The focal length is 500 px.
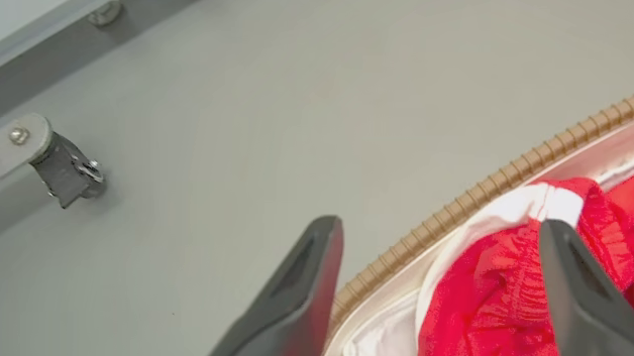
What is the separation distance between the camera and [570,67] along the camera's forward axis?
40.9cm

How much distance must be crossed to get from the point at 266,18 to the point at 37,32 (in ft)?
0.70

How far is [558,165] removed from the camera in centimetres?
22.9

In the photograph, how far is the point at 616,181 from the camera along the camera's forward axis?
24.6 centimetres

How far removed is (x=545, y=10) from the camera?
44.3cm

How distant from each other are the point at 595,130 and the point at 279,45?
0.36 meters

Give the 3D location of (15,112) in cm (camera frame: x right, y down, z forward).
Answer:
(-31.3, -6.7, 59.8)

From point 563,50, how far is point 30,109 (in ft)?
1.79

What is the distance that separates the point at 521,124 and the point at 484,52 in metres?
0.08

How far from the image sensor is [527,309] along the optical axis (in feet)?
0.65

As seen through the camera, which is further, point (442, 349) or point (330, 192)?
point (330, 192)

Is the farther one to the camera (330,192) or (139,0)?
(139,0)

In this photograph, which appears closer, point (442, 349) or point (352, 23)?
point (442, 349)

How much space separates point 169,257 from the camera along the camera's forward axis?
45.8cm

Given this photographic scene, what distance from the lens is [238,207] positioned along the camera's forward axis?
1.499ft

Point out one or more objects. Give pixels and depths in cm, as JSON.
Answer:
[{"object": "caster", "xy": [69, 166], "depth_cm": 48.6}]

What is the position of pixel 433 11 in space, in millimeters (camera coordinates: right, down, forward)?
(113, -162, 484)

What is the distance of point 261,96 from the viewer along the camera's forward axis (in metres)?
0.50
